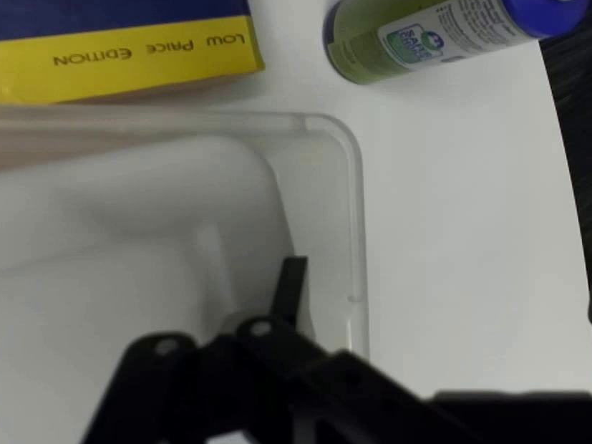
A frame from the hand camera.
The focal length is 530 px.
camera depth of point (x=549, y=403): 9 centimeters
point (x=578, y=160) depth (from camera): 153 centimeters
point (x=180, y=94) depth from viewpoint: 27 centimeters
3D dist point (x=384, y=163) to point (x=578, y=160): 146 centimeters
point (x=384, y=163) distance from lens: 33 centimeters
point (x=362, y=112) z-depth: 32 centimeters
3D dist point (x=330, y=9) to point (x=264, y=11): 4 centimeters
